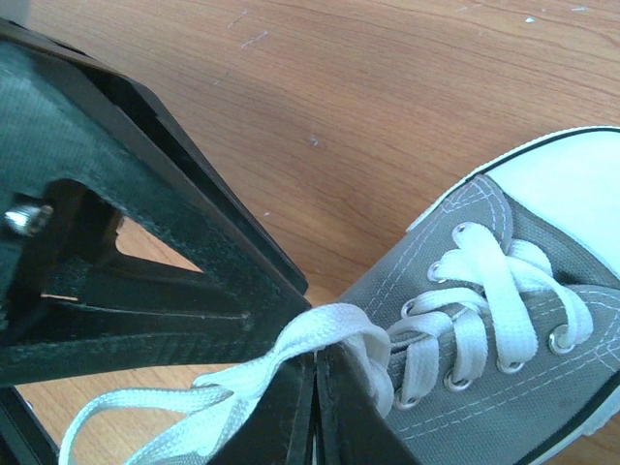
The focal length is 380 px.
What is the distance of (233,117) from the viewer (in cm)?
23.7

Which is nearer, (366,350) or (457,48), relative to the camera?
(366,350)

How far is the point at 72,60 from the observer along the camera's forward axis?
3.27 inches

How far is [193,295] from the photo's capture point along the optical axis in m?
0.112

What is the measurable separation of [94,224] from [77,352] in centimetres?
4.0

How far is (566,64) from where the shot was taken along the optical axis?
19.2 cm

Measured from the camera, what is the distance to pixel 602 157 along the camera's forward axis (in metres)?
0.129

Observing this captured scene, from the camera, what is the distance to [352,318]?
0.087 m

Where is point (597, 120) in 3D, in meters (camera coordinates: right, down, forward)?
(0.135, -0.052, 0.177)

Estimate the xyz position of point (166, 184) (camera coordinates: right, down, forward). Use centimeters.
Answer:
(-2.7, -0.9, 7.0)

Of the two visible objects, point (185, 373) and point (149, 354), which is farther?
point (185, 373)

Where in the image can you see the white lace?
[329, 325]

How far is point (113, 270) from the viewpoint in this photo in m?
0.110

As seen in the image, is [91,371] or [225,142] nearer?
[91,371]

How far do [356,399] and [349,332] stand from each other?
0.072 feet

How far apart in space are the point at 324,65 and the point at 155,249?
0.150 meters

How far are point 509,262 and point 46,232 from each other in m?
0.116

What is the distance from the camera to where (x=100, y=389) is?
0.189 metres
